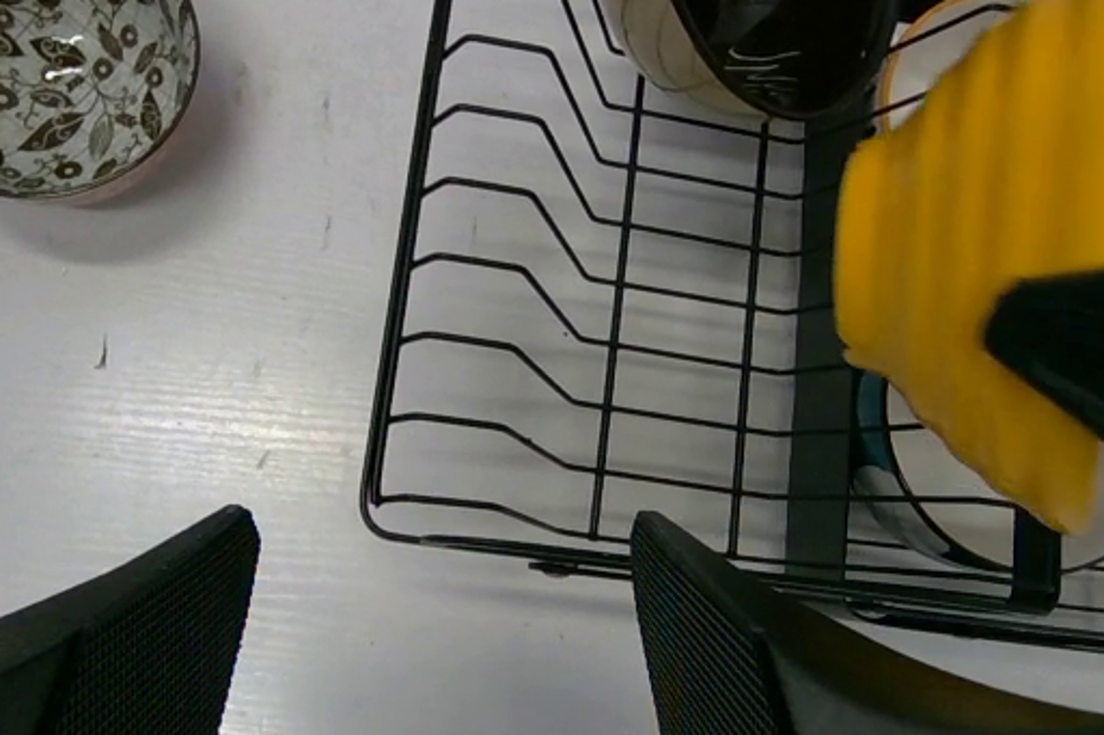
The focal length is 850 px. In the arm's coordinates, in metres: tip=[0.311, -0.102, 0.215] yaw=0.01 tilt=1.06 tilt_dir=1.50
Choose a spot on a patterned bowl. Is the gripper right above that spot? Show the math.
Patterned bowl: at (33, 31)
Where the gripper would land: (394, 550)
Gap right in the picture ≈ -0.156 m
Gap up in the picture ≈ 0.212 m
Picture right, in the arm's axes = (cos(yaw), sin(yaw)) = (cos(0.01), sin(0.01)) = (1.000, 0.010)
Picture up, in the arm's axes = (-sin(yaw), cos(yaw)) = (-0.010, 1.000)
Move = gap right · picture right + gap up · picture up = -0.156 · (1.000, 0.010) + 0.212 · (-0.010, 1.000) = (-0.158, 0.210) m
New position = tip + move = (0.311, -0.102) + (-0.158, 0.210) = (0.153, 0.108) m
Distance to move = √((-0.158)² + 0.210²) = 0.263 m
Lined up (within 0.02 m)? 0.263 ≥ 0.02, so no
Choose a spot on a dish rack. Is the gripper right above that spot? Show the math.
Dish rack: at (613, 345)
Where the gripper would land: (394, 550)
Gap right in the picture ≈ 0.094 m
Gap up in the picture ≈ 0.090 m
Picture right, in the arm's axes = (cos(yaw), sin(yaw)) = (cos(0.01), sin(0.01)) = (1.000, 0.010)
Picture up, in the arm's axes = (-sin(yaw), cos(yaw)) = (-0.010, 1.000)
Move = gap right · picture right + gap up · picture up = 0.094 · (1.000, 0.010) + 0.090 · (-0.010, 1.000) = (0.093, 0.091) m
New position = tip + move = (0.311, -0.102) + (0.093, 0.091) = (0.404, -0.011) m
Distance to move = √(0.093² + 0.091²) = 0.130 m
Lined up (within 0.02 m)? 0.130 ≥ 0.02, so no
